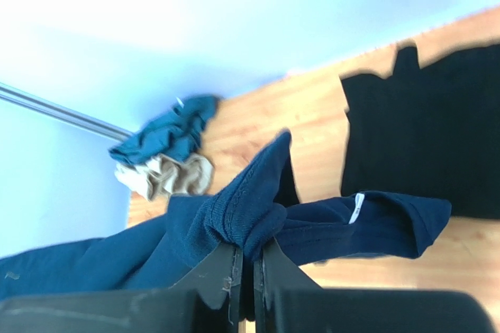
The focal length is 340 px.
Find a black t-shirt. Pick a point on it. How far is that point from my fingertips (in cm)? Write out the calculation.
Where the fingertips would meet: pixel (251, 228), depth ~ 14.9 cm
Black t-shirt: pixel (462, 123), depth ~ 39.8 cm
Ahead = object depth - fingertip depth = 39.8 - 14.9 = 24.9 cm
Right of the fingertips ~ 24.7 cm
Down from the fingertips ~ -9.5 cm
Distance = sqrt(ahead**2 + right**2 + down**2) = sqrt(24.9**2 + 24.7**2 + (-9.5)**2) = 36.3 cm
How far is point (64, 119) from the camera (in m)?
0.929
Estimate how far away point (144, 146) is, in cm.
86.9
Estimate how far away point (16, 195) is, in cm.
82.9
